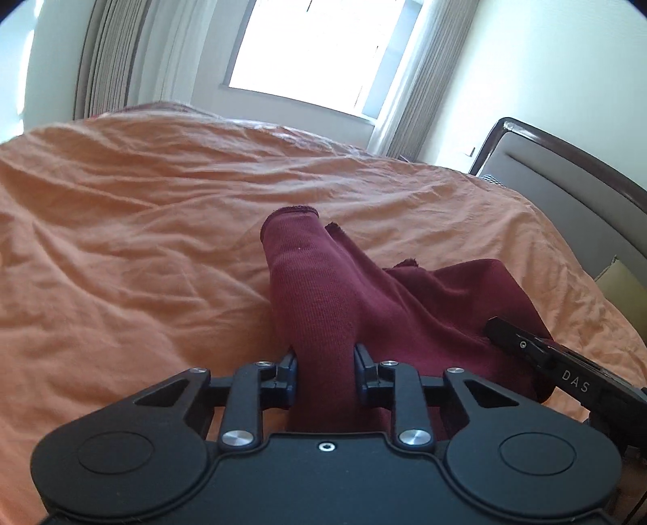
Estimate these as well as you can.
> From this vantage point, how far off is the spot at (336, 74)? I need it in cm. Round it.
It's 267cm away.
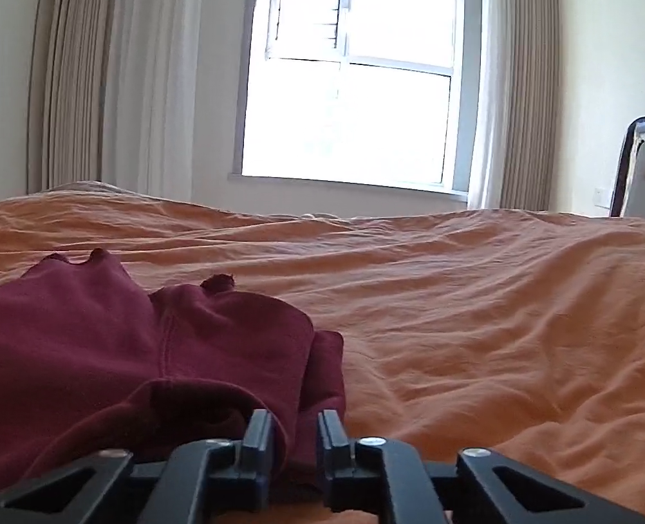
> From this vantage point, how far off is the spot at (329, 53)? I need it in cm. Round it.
It's 329cm away.
